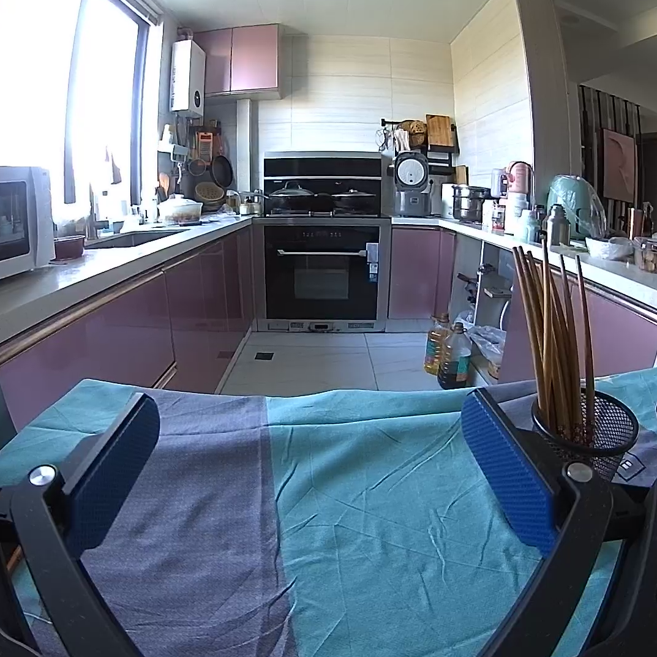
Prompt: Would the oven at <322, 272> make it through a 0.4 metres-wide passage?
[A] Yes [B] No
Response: B

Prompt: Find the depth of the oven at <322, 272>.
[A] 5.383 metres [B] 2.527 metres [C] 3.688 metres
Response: B

